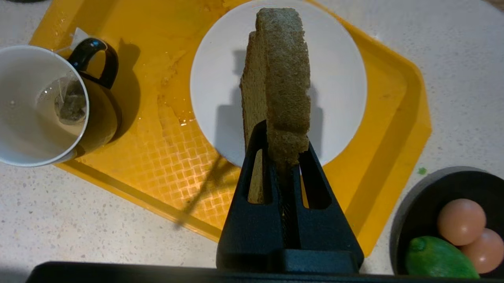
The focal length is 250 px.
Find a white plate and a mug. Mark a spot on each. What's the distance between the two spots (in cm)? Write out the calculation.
White plate: pixel (338, 79), depth ~ 29.3 cm
Mug: pixel (39, 106), depth ~ 24.1 cm
Offset in the image plane ~ 30.8 cm
Depth offset = 29.3 - 24.1 = 5.2 cm
Total distance = sqrt(offset in the image plane**2 + depth offset**2) = sqrt(30.8**2 + 5.2**2) = 31.2 cm
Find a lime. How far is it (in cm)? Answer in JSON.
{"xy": [437, 261], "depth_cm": 27.5}
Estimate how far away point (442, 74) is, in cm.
32.5
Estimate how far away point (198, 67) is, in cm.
27.4
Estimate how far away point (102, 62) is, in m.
0.255
